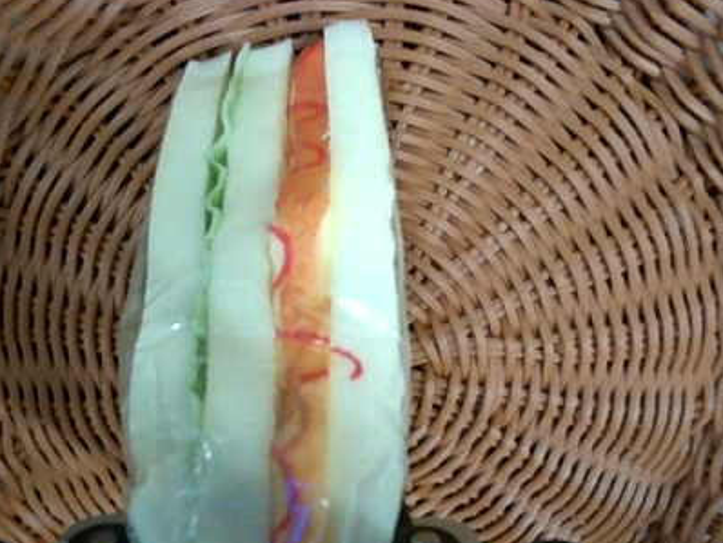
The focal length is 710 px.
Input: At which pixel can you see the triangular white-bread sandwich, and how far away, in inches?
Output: [267, 371], 4.6 in
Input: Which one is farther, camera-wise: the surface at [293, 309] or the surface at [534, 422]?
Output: Of the surface at [293, 309] and the surface at [534, 422], the one farther from the camera is the surface at [534, 422].
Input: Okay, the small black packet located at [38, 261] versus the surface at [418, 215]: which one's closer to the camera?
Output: There isn't a small black packet in this view.
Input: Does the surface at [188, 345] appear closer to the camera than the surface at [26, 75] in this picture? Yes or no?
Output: yes
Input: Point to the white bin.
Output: I can't spot any white bin.
